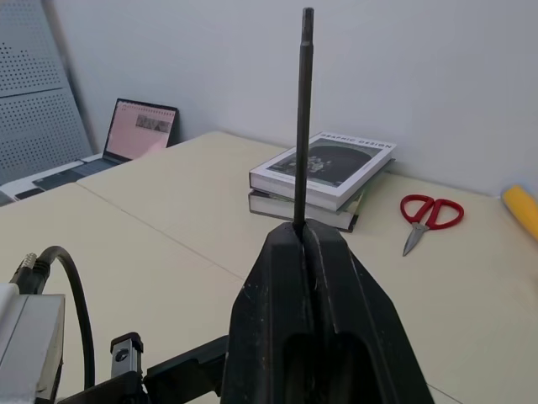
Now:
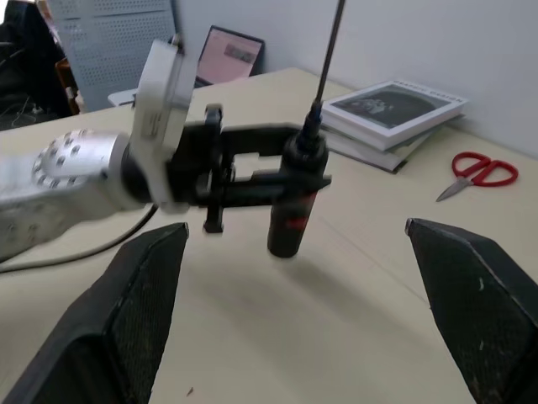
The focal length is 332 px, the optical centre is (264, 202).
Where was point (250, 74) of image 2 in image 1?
[168, 144]
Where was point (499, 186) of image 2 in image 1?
[451, 226]
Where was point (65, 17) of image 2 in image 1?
out of view
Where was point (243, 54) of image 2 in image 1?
[156, 124]
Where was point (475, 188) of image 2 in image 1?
[431, 232]
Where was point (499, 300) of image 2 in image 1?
on the gripper
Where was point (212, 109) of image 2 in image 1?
moved
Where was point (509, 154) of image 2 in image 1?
[446, 190]
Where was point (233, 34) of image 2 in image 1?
[143, 105]
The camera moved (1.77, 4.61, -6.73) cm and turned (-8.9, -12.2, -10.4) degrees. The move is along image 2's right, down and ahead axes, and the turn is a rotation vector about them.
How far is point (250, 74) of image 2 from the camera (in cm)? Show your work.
In image 1: (168, 144)
Lens distortion: small
Without the rotation = (168, 144) rotated by (8.9, 12.2, 10.4) degrees = (255, 82)
Shift in y = 82 - 74 = 8 px, too small to triangulate
Depth: about 104.3 cm
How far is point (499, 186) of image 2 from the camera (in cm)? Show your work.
In image 1: (451, 226)
Lens distortion: small
Without the rotation = (451, 226) rotated by (8.9, 12.2, 10.4) degrees = (552, 220)
Shift in x = 552 - 499 = 53 px
Pixels from centre = 552 - 264 = 288 px
Depth = (focal length * move right - pixels from centre * move ahead) / shift = (332 * 1.77 - 288 * (-6.73)) / 53 = (587.64 - (-1938.24)) / 53 = 2525.88 / 53 = 47.7 cm
